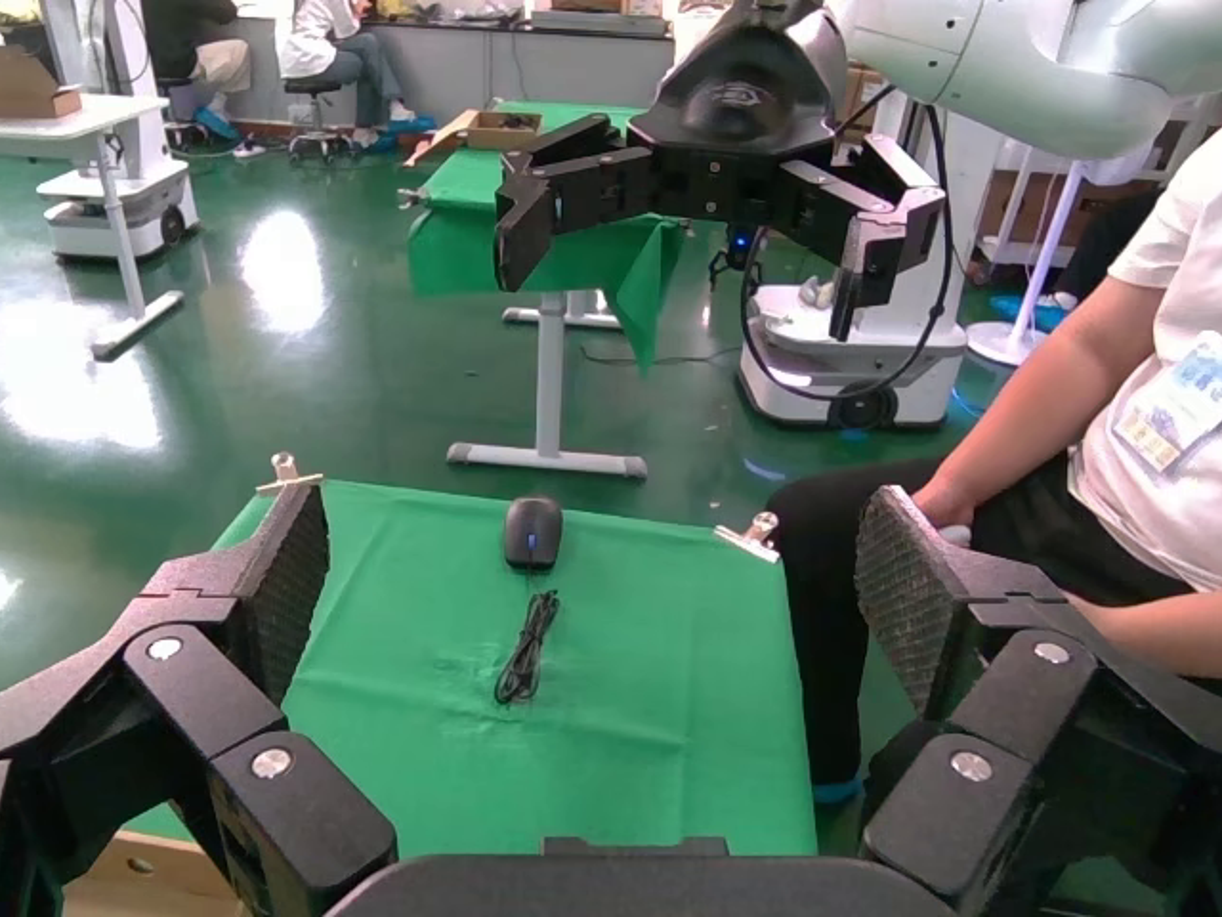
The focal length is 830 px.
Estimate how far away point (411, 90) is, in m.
5.03
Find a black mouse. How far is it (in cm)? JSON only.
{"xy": [531, 532], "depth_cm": 85.7}
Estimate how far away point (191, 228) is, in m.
3.96
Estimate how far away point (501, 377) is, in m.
2.90
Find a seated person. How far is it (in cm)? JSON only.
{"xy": [1184, 459], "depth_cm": 63.8}
